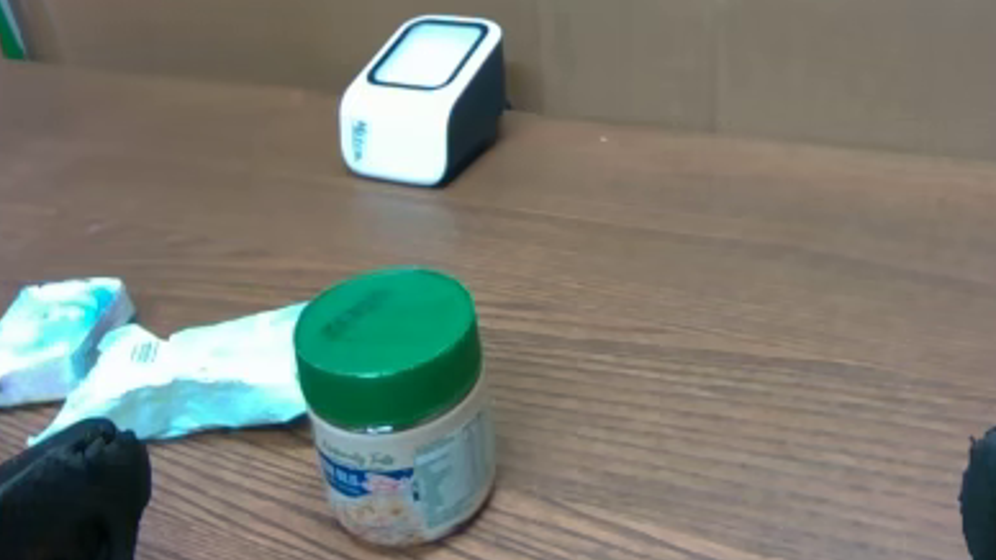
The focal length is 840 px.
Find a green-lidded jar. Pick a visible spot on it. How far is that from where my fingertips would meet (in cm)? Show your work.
Where the fingertips would meet: pixel (568, 469), depth ~ 9.5 cm
Green-lidded jar: pixel (386, 335), depth ~ 29.3 cm
Forward = object depth - fingertip depth = 29.3 - 9.5 = 19.8 cm
Right of the fingertips ~ -6.5 cm
Down from the fingertips ~ 2.6 cm
Straight-line distance = sqrt(forward**2 + right**2 + down**2) = sqrt(19.8**2 + (-6.5)**2 + 2.6**2) = 21.0 cm
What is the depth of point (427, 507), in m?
0.299
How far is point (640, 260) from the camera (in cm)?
48.6
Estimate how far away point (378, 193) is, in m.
0.581
